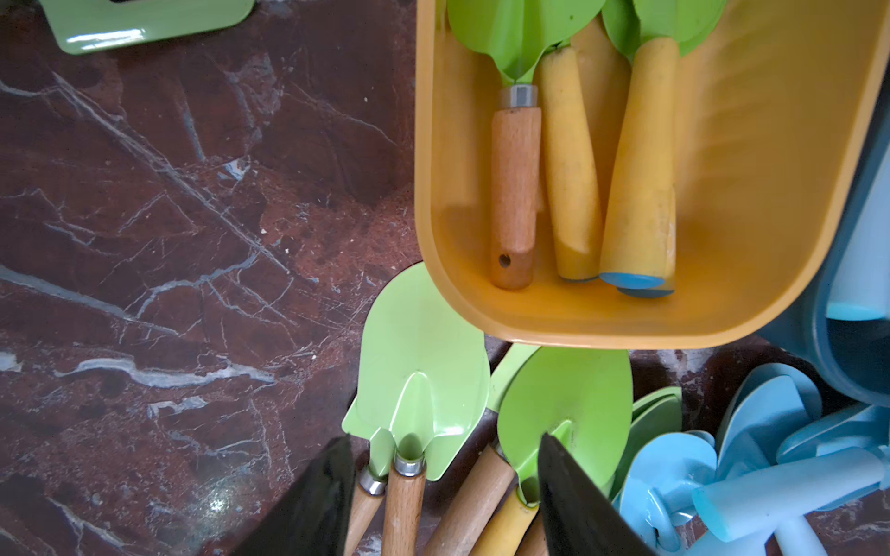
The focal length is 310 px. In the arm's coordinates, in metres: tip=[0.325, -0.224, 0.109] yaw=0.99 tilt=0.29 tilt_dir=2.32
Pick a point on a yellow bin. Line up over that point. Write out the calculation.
Yellow bin: at (780, 79)
Going straight down, the gripper lands at: (432, 335)
Error right in the picture ≈ 0.156 m
Error up in the picture ≈ 0.121 m
Picture right, in the arm's axes = (cos(yaw), sin(yaw)) = (cos(0.99), sin(0.99)) = (0.549, 0.836)
Picture up, in the arm's axes = (-sin(yaw), cos(yaw)) = (-0.836, 0.549)
Move = error right × picture right + error up × picture up = 0.156 × (0.549, 0.836) + 0.121 × (-0.836, 0.549) = (-0.016, 0.197) m
Goal = tip + move = (0.325, -0.224) + (-0.016, 0.197) = (0.309, -0.027) m
Length of the move = √((-0.016)² + 0.197²) = 0.198 m
Lined up already (within 0.02 m)? 0.198 ≥ 0.02, so no
